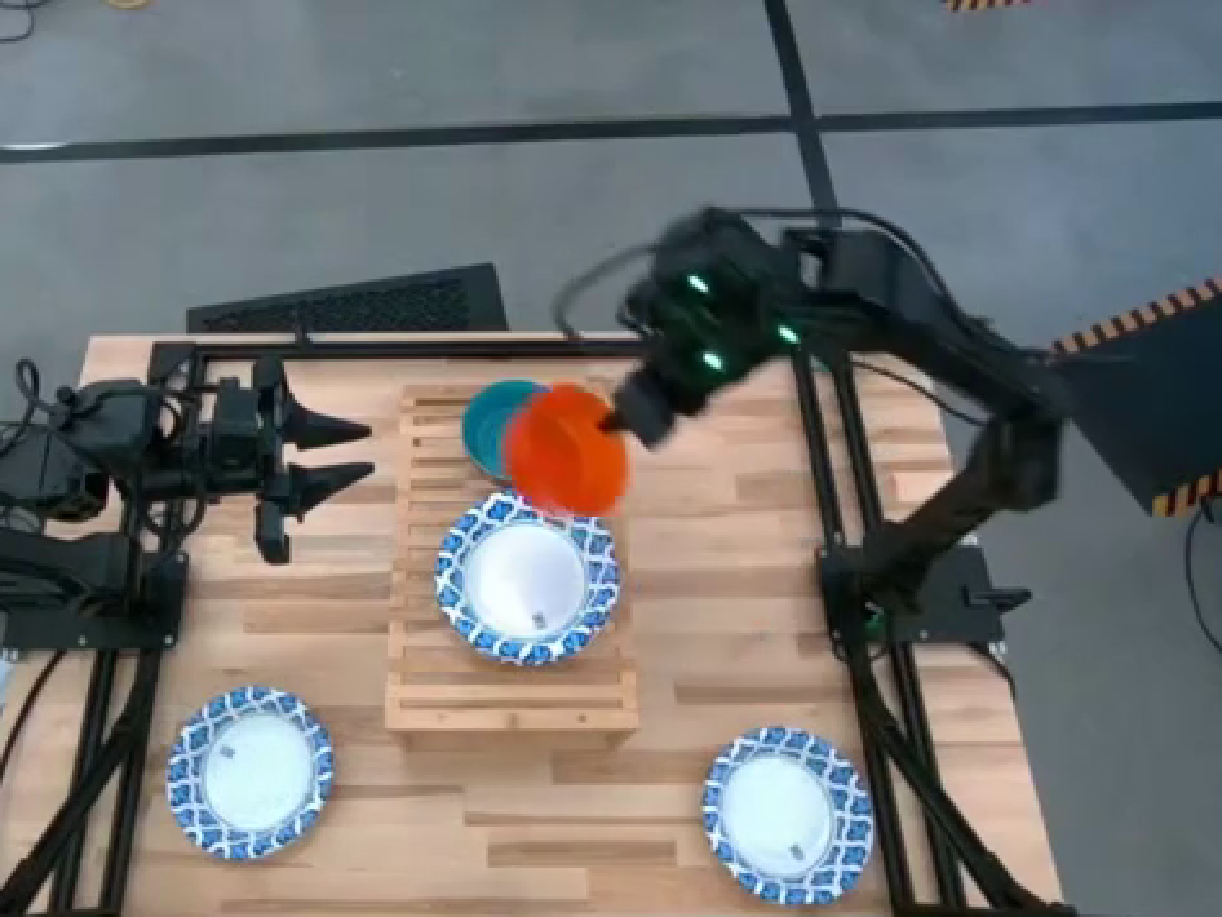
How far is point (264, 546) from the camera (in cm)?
65.1
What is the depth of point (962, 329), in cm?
58.6
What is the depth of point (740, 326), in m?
0.62
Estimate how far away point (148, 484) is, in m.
0.68
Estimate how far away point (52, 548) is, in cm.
87.2
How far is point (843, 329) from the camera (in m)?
0.56
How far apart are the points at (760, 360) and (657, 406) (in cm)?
9.0
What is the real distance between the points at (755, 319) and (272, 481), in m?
0.40
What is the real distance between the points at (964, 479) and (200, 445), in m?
0.68
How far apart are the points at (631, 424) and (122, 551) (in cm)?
60.3
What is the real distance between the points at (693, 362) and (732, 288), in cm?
8.3
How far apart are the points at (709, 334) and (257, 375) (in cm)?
38.5
